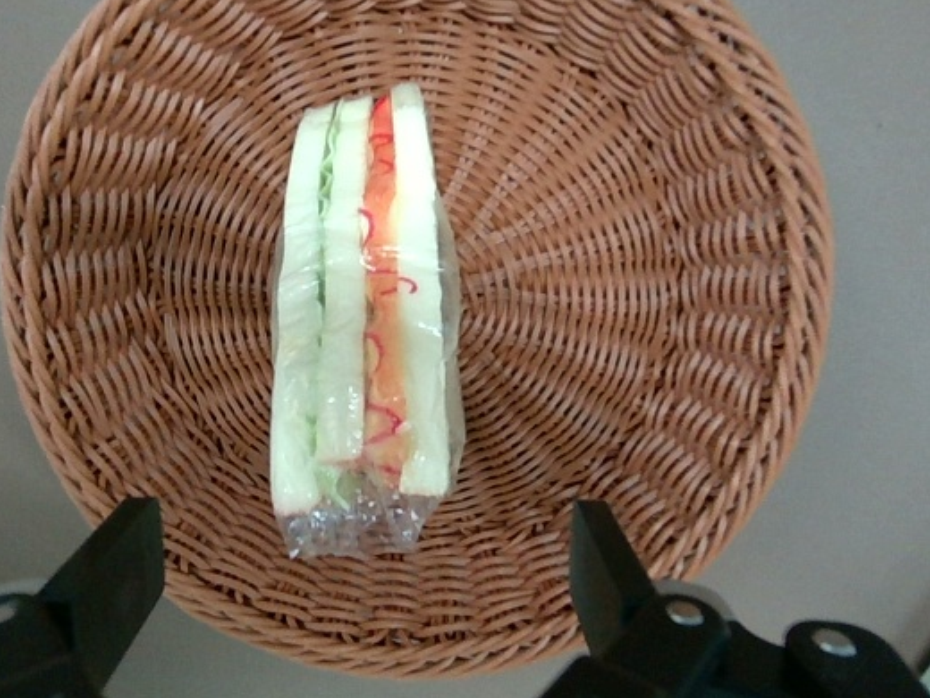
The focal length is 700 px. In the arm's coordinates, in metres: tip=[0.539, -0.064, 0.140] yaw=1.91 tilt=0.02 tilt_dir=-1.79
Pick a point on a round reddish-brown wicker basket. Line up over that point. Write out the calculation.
Round reddish-brown wicker basket: pixel (653, 262)
Where the gripper would land: (376, 484)
Error right in the image ≈ 0.104 m
Error up in the image ≈ 0.043 m
Image right, in the arm's axes = (cos(yaw), sin(yaw)) = (cos(1.91), sin(1.91)) = (-0.333, 0.943)
Image up, in the arm's axes = (-sin(yaw), cos(yaw)) = (-0.943, -0.333)
Move = error right * image right + error up * image up = 0.104 * (-0.333, 0.943) + 0.043 * (-0.943, -0.333) = (-0.075, 0.084) m
Target = tip + move = (0.539, -0.064) + (-0.075, 0.084) = (0.464, 0.020) m
Distance to move = sqrt((-0.075)^2 + 0.084^2) = 0.113 m
Lined up before moving (within 0.02 m)? 0.113 >= 0.02, so no
